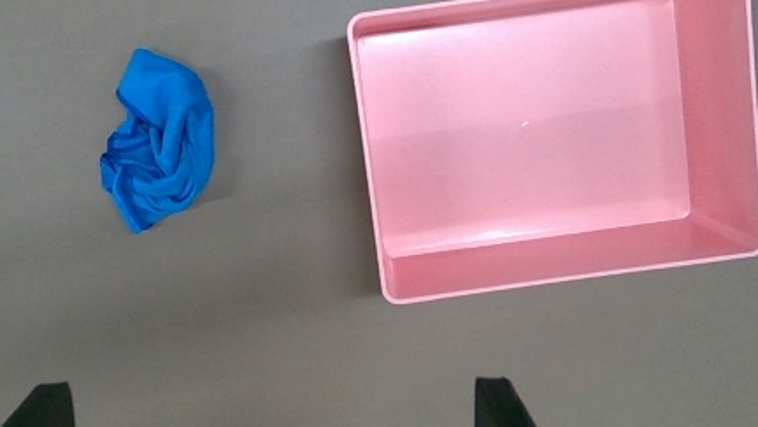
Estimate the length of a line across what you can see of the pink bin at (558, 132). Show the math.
True size ≈ 32.8 cm
Opposite edges: (368, 160), (756, 107)
Size in pixels = √((756 − 368)² + (160 − 107)²) = 392 px
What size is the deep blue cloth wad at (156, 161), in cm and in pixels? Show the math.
True size ≈ 16.3 cm
Opposite edges: (139, 231), (180, 66)
Size in pixels = √((180 − 139)² + (231 − 66)²) = 170 px
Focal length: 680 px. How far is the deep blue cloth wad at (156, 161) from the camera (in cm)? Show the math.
Distance = focal length × true size ÷ size in pixels = 680 × 16.3 ÷ 170 = 65.2 cm
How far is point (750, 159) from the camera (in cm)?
55.7
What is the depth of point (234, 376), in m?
0.681
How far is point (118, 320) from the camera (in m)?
0.677
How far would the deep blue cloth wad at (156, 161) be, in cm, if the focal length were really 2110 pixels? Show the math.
Distance = focal length × true size ÷ size in pixels = 2110 × 16.3 ÷ 170 = 202.3 cm
